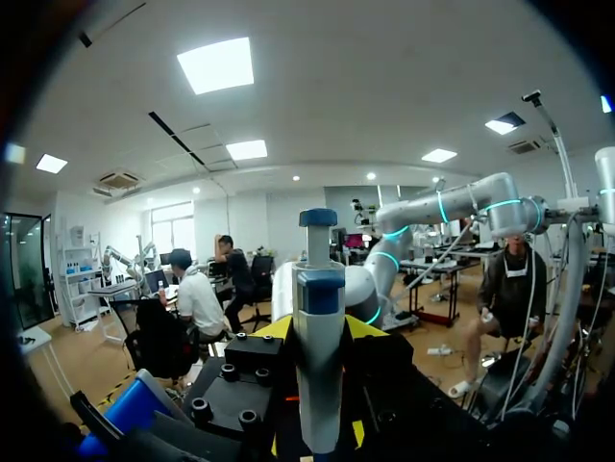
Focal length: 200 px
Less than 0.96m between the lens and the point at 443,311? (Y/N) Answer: N.
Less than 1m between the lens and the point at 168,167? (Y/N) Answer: N.
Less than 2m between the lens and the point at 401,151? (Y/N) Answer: N.
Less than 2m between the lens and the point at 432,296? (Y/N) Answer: N.
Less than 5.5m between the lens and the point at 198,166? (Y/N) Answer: Y.
